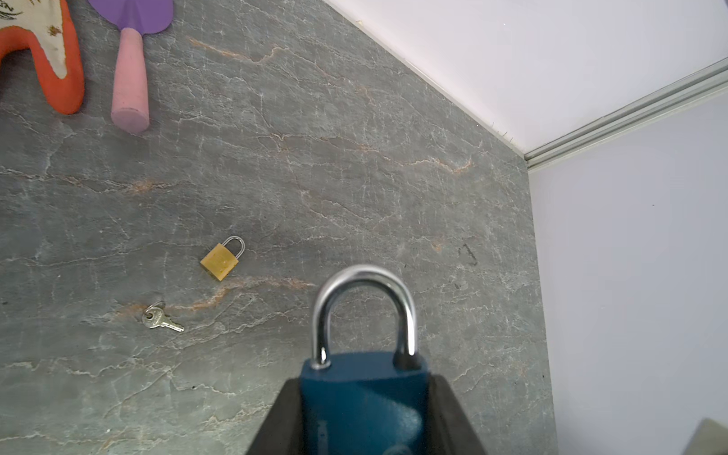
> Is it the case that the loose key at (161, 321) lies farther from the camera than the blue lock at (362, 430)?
yes
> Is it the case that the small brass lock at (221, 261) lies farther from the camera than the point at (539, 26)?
no
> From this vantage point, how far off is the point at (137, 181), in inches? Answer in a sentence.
The distance from the camera to the point at (137, 181) is 10.5 inches.
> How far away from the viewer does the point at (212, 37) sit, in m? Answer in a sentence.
In camera coordinates, the point at (212, 37) has a depth of 0.343 meters.
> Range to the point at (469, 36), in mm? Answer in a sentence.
The distance between the lens and the point at (469, 36) is 536 millimeters.
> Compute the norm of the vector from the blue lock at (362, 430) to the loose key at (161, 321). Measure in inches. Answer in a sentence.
The segment joining the blue lock at (362, 430) and the loose key at (161, 321) has a length of 9.6 inches.
